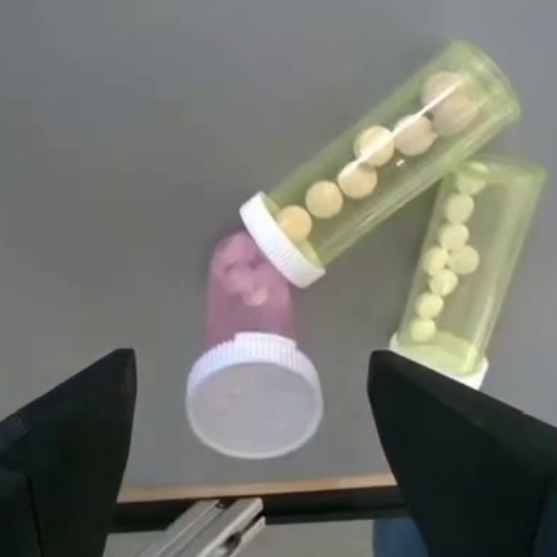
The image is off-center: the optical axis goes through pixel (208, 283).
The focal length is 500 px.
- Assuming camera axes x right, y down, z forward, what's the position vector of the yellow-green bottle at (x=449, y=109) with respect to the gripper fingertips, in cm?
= (4.6, -6.0, 0.6)
